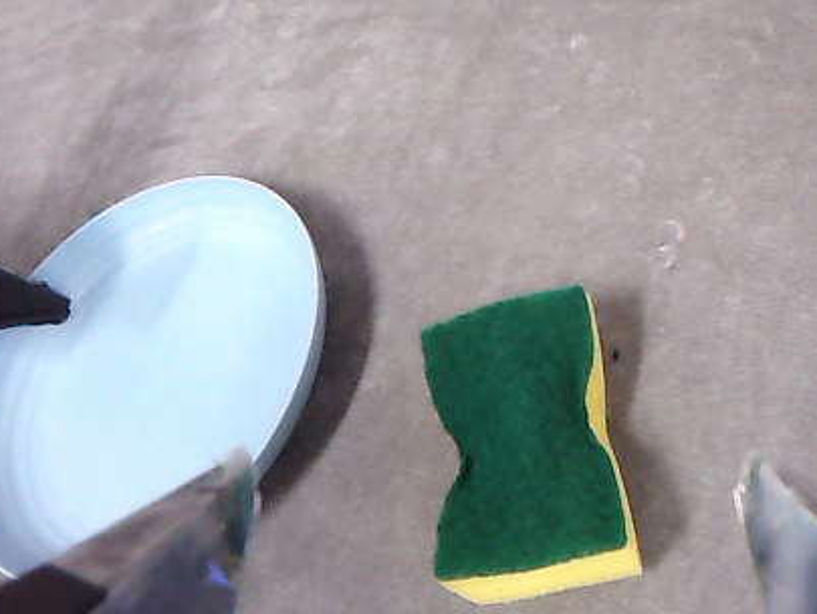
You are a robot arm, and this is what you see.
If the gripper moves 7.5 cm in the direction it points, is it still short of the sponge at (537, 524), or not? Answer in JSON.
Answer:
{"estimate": true}
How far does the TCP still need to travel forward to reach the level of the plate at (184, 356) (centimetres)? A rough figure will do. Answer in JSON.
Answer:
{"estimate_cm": 27}
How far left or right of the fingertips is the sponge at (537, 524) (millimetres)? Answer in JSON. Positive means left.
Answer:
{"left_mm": -12}
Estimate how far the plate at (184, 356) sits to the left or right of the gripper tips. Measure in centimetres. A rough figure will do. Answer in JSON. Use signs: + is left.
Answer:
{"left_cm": 15}
